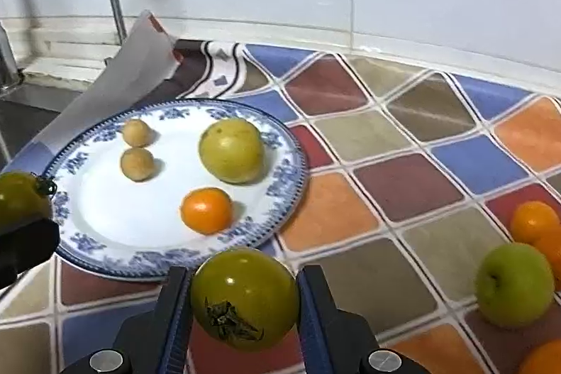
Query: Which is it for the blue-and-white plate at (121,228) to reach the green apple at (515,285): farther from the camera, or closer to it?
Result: closer
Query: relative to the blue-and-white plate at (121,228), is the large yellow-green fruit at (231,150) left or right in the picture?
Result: right
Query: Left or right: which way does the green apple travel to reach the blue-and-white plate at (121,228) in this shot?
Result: left
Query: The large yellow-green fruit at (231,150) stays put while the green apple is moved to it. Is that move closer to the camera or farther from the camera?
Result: farther
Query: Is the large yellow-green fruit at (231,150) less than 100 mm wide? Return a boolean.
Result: true
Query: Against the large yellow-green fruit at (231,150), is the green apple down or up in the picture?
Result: down
